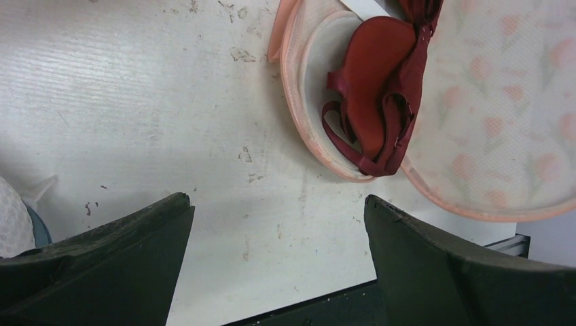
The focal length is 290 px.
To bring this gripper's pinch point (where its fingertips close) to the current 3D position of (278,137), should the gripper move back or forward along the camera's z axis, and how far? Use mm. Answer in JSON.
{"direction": "forward", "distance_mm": 110}

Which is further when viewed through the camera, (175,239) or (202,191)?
(202,191)

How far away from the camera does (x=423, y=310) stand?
0.273ft

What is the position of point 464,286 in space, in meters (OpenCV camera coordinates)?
(0.039, 0.026, 0.063)

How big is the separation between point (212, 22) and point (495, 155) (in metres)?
0.279

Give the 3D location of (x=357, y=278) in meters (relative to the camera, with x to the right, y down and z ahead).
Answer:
(0.083, 0.131, 0.341)

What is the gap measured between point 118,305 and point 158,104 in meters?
0.149

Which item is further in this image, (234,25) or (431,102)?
(431,102)

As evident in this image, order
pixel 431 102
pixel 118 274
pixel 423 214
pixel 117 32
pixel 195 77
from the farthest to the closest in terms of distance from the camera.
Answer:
1. pixel 423 214
2. pixel 431 102
3. pixel 195 77
4. pixel 117 32
5. pixel 118 274

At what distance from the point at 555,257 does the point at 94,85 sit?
0.831 meters

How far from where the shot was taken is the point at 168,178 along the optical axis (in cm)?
21.2

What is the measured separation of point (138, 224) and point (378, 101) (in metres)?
0.238

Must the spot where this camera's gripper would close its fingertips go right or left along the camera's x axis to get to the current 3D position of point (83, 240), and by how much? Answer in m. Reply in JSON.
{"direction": "left", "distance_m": 0.054}

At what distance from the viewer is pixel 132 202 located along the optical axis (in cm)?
20.0

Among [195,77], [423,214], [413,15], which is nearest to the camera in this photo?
[195,77]

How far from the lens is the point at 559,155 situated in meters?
0.252

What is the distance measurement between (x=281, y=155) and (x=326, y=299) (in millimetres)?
170

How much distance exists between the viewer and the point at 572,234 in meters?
0.576

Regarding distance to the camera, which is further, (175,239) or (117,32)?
(117,32)

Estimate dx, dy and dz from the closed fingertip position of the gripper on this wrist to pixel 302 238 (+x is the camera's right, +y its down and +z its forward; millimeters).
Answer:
(21, 53, 139)

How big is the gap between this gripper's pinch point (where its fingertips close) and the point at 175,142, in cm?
10.3

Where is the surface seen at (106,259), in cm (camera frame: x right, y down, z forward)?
(-4.9, 2.5, 8.0)

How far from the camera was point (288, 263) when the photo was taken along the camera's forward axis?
282 mm

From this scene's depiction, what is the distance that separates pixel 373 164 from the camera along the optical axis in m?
0.267

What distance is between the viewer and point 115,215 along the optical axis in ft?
0.643

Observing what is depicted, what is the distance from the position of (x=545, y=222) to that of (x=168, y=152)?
2.486 ft

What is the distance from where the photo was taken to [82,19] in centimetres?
17.4
